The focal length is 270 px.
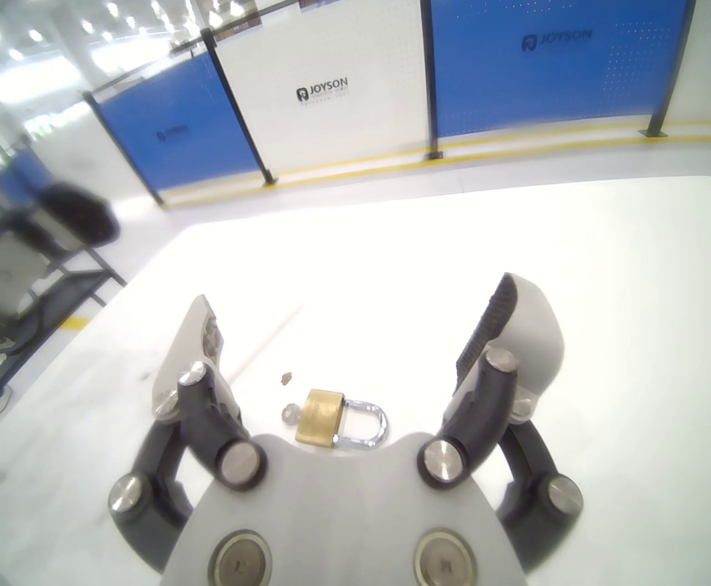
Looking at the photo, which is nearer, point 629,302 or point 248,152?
point 629,302

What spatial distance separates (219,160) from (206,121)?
34.5cm

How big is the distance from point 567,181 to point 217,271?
1.921 m

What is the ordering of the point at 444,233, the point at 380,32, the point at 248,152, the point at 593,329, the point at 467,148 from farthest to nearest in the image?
1. the point at 248,152
2. the point at 467,148
3. the point at 380,32
4. the point at 444,233
5. the point at 593,329

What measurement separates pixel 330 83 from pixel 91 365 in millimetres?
2207

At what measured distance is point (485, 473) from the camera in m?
0.178

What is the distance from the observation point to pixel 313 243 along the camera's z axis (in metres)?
0.448

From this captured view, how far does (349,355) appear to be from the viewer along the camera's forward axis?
275 millimetres

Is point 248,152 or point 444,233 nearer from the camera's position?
point 444,233

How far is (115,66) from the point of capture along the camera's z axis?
214.8 centimetres

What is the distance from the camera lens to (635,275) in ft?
0.829

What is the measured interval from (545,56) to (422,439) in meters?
2.366

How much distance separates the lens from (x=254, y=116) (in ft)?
7.134

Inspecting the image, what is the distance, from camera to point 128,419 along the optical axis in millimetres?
278

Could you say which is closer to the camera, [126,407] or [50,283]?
[126,407]

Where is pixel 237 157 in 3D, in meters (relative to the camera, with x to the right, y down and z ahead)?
(-1.020, -1.151, 2.457)

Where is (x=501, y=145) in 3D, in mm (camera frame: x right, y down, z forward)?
(1140, -1007, 1915)

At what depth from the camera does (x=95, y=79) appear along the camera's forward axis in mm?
2238

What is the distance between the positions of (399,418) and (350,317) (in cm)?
12.4

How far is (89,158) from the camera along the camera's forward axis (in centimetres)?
242.3

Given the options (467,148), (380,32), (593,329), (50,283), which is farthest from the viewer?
(467,148)

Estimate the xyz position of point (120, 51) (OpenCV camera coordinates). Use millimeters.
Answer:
(-1912, -1944, 2061)

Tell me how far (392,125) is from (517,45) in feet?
2.940
